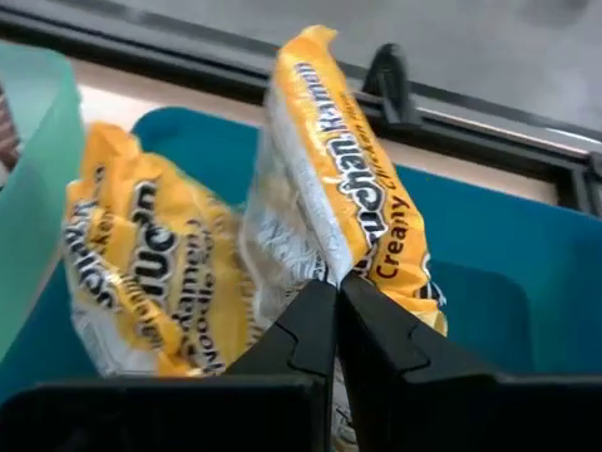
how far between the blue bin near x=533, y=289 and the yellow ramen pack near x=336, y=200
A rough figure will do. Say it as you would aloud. Twenty-one centimetres.
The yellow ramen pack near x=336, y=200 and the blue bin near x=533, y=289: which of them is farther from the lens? The blue bin.
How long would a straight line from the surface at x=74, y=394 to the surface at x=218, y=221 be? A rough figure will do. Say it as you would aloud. Fourteen centimetres.
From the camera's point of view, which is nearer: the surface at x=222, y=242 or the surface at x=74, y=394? The surface at x=74, y=394.
